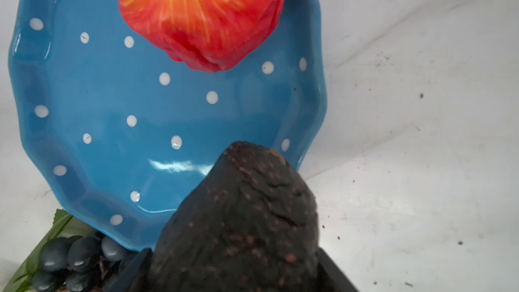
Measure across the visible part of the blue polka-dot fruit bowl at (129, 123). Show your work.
True size ≈ 19.0 cm
Opposite edges: (9, 59), (319, 128)
Size in pixels = √((319 − 9)² + (128 − 59)²) = 318 px
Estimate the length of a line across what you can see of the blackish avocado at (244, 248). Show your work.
True size ≈ 5.0 cm
Opposite edges: (156, 248), (317, 248)
Size in pixels = 317 − 156 = 161 px
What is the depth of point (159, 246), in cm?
7.9
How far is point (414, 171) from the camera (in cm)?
13.9
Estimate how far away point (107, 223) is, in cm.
15.7
